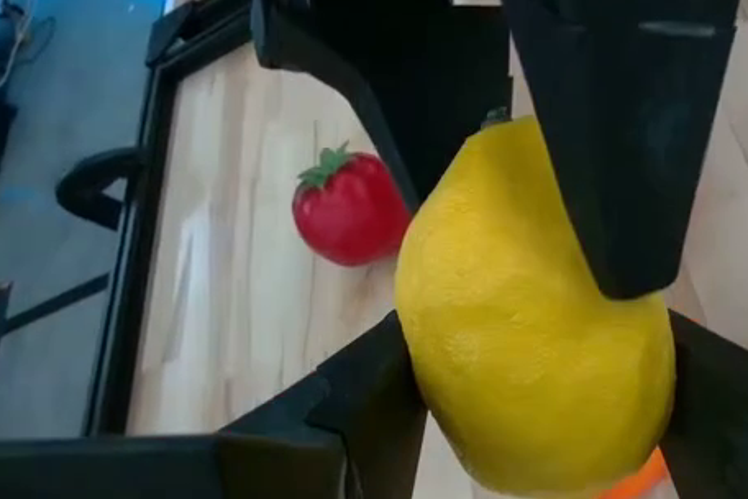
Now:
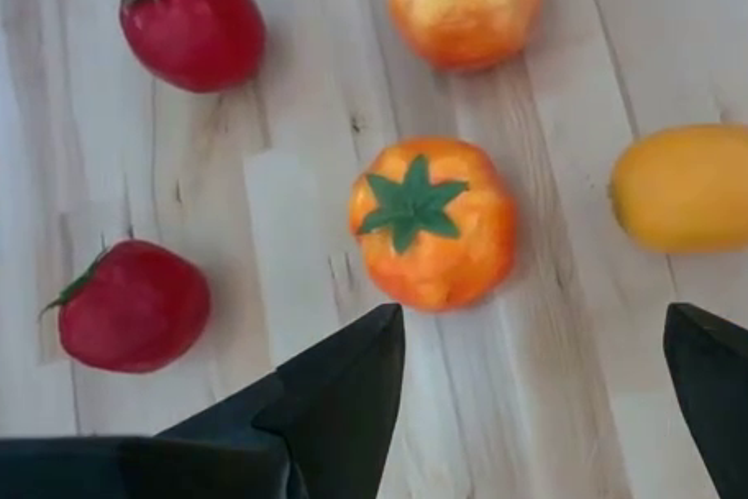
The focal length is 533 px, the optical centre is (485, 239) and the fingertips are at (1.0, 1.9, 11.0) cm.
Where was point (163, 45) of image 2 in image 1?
[324, 227]
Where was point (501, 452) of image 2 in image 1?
out of view
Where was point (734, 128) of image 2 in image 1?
out of view
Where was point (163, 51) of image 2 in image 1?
[324, 232]
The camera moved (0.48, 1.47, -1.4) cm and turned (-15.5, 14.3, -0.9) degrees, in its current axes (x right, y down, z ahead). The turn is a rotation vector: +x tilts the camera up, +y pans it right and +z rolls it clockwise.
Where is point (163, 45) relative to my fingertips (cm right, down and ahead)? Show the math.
In image 1: (324, 227)
Lens distortion: small, but the parallax is too slight for a reliable depth
Depth by eye ≈ 27.1 cm
Right of the camera ≈ -16.6 cm
Down from the camera ≈ -10.0 cm
From the fingertips = (right, down, depth) - fingertips = (-16.6, -10.0, 27.1) - (1.0, 1.9, 11.0) = (-17.6, -11.9, 16.1) cm
Between the fingers? no
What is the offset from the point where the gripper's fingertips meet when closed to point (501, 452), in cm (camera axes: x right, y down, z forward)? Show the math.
In image 1: out of view, so can't triangulate
Depth by eye ≈ 26.7 cm
Right of the camera = (x - centre x) * depth / focal length = (501 - 485) * 26.7 / 533 = 0.8 cm
Down from the camera = (y - centre y) * depth / focal length = (452 - 239) * 26.7 / 533 = 10.7 cm
From the fingertips = (right, down, depth) - fingertips = (0.8, 10.7, 26.7) - (1.0, 1.9, 11.0) = (-0.2, 8.8, 15.7) cm
Between the fingers? no
